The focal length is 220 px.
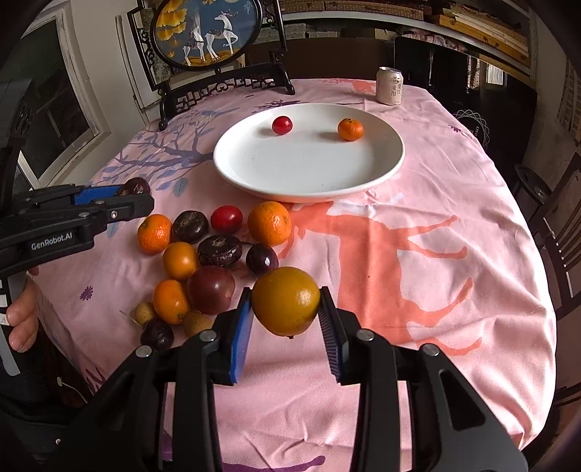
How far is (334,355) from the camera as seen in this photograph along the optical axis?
72 millimetres

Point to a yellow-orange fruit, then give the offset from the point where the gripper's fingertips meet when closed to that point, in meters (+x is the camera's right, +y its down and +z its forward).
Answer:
(285, 300), offset (-0.002, -0.007, -0.027)

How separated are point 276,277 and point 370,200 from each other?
0.550 ft

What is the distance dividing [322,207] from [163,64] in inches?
71.02

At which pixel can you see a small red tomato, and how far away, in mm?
(282, 125), 318 mm

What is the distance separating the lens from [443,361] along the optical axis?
2.11 inches

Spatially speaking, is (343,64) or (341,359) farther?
(343,64)

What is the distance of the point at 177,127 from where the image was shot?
18.80 inches

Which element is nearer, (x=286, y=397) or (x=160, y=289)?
(x=286, y=397)

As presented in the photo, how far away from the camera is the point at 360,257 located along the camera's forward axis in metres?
0.19

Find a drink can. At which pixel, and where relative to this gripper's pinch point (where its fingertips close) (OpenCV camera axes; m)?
[389, 86], offset (0.230, -0.375, 0.252)

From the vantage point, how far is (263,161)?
0.29 metres

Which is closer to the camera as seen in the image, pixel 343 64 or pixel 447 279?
pixel 447 279

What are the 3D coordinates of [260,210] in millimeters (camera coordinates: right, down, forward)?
(-23, -23, 194)

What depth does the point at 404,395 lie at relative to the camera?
4.15 inches

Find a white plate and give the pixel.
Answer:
(381, 170)

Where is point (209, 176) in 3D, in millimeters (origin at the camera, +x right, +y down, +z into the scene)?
(-111, -86, 298)

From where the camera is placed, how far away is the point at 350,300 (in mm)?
168

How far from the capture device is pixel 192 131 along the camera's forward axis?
427 millimetres

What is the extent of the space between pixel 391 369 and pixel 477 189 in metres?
0.29

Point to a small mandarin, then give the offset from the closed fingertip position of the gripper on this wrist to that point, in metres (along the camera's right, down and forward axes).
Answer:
[350,130], offset (0.089, -0.189, 0.155)

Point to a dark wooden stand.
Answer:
[206, 32]

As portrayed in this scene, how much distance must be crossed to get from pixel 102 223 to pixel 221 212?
0.393 feet
